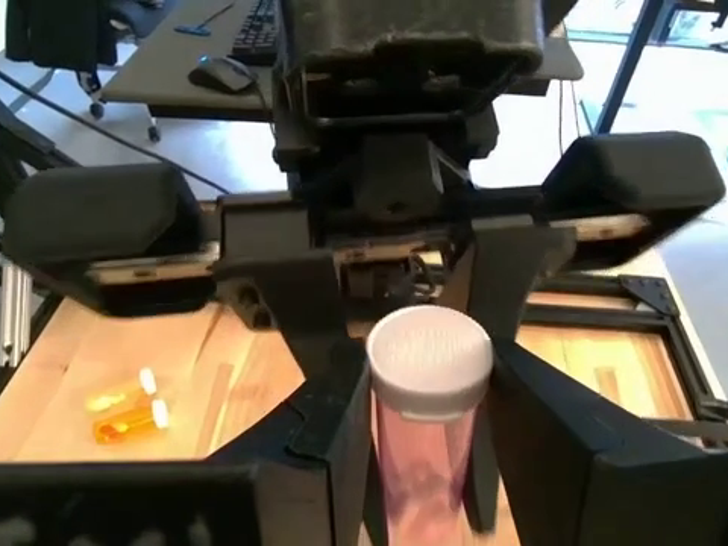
- Which has more distance from the camera: the point at (604,390) or the point at (525,370)?
- the point at (604,390)
- Estimate the distance between the camera and the point at (707,237).
- 1.966 m
- what is distance of the point at (147,285) to the camera
- 0.134 m
